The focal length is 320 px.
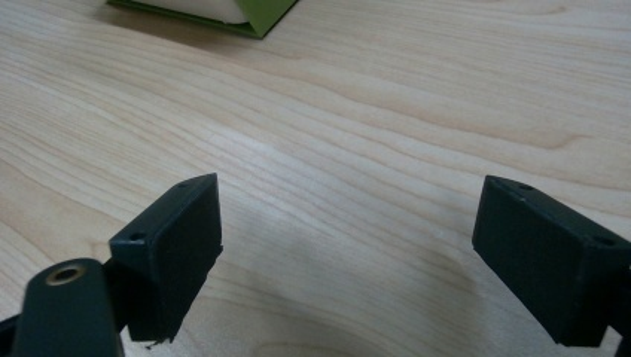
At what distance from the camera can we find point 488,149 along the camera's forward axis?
0.435 ft

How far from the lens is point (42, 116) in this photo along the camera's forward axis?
0.167m

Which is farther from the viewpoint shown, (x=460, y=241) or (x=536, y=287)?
(x=460, y=241)

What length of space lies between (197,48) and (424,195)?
15.5cm

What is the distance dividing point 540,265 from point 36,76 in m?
0.255

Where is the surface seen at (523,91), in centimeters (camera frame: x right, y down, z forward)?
(9.7, -4.1, 14.9)

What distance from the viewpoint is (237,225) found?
0.405 feet

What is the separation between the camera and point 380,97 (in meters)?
0.155

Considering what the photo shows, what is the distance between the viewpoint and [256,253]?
11.6 cm

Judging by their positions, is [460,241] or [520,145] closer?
[460,241]

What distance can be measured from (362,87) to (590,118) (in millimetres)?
99

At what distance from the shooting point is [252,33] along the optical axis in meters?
0.186

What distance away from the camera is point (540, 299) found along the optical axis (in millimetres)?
72

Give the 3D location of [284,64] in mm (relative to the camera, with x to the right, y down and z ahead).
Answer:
(-16, -62, 175)

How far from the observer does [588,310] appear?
0.209ft

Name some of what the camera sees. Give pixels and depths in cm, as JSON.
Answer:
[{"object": "green box", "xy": [261, 15], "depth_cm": 17.8}]

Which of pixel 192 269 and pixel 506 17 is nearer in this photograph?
pixel 192 269

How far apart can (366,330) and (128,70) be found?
0.184 m
